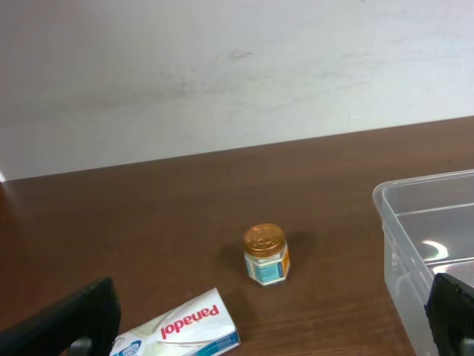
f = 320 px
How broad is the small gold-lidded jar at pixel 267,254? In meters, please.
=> The span of the small gold-lidded jar at pixel 267,254 from edge to edge is 0.044 m.
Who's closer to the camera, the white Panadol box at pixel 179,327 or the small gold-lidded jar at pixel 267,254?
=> Of the white Panadol box at pixel 179,327 and the small gold-lidded jar at pixel 267,254, the shallower in depth is the white Panadol box.
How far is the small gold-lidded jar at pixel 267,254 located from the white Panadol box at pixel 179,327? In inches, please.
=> Measured point to point, the small gold-lidded jar at pixel 267,254 and the white Panadol box at pixel 179,327 are 3.8 in apart.
